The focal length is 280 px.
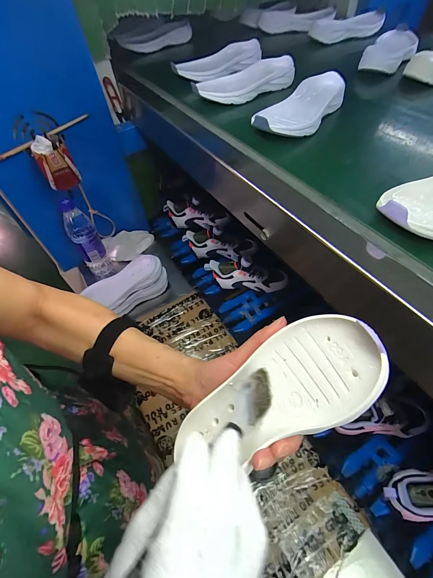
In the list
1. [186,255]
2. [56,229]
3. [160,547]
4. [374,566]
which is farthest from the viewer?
[186,255]

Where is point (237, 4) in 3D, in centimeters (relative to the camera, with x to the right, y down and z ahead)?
(5.2, -70.1, 70.3)

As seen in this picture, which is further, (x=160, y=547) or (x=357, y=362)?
(x=357, y=362)

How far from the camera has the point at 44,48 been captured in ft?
1.78

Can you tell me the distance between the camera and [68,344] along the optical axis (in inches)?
12.91

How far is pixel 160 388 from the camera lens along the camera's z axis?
31.2 cm

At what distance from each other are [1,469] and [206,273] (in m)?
0.66

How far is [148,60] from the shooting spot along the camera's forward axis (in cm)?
76.3

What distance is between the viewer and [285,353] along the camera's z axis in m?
0.25

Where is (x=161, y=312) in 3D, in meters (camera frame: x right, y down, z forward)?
(-0.138, 0.058, 0.710)

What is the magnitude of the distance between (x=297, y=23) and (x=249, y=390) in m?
0.99

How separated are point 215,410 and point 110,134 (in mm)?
658

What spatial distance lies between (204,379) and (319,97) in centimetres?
49.0

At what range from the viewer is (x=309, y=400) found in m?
0.23

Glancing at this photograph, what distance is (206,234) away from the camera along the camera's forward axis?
2.627 ft

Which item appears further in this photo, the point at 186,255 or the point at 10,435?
the point at 186,255

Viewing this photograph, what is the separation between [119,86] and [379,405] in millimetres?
819

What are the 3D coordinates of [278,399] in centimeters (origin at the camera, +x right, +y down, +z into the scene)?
(5.4, 9.6, 24.9)

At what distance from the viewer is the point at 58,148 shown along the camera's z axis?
0.56 meters

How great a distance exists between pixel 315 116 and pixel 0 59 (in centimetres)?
63.6

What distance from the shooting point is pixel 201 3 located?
2.014 ft

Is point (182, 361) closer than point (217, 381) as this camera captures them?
No

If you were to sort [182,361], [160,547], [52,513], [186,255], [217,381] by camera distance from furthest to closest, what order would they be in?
1. [186,255]
2. [182,361]
3. [217,381]
4. [52,513]
5. [160,547]
